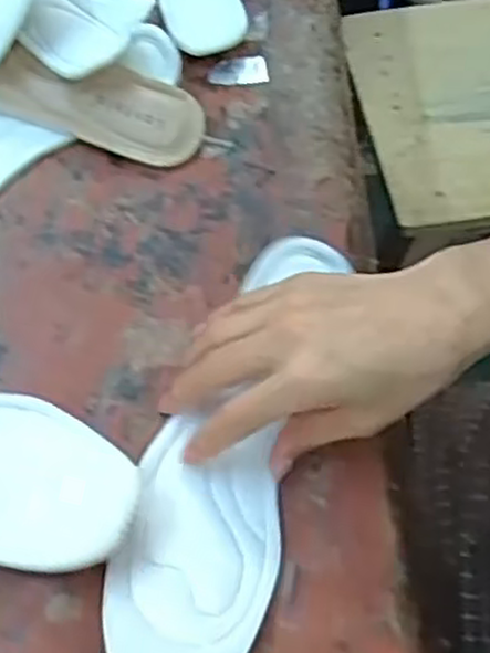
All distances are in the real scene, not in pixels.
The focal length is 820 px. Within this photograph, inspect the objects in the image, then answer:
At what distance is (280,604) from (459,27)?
0.59 metres

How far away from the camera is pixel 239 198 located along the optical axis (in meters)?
0.50

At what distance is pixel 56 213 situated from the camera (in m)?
0.49

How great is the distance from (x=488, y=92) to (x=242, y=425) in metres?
0.52

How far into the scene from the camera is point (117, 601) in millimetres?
396

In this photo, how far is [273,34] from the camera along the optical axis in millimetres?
547

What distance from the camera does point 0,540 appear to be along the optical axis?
42.0 cm

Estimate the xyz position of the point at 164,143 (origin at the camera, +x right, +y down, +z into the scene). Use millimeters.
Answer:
(-50, -115, 502)

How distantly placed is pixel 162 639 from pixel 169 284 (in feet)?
0.60

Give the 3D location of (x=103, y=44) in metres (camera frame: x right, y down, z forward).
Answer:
(-0.089, -0.178, 0.493)

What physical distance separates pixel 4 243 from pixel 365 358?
0.23m

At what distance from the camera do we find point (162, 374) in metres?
0.46

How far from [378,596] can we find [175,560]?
3.87 inches

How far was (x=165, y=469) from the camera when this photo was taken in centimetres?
44.1

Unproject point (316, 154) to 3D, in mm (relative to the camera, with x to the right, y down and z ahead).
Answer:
(45, -109, 514)

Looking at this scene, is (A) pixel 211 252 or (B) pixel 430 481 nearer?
(A) pixel 211 252

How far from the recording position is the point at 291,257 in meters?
0.47

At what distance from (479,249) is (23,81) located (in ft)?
0.96

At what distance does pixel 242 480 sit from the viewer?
1.457 feet
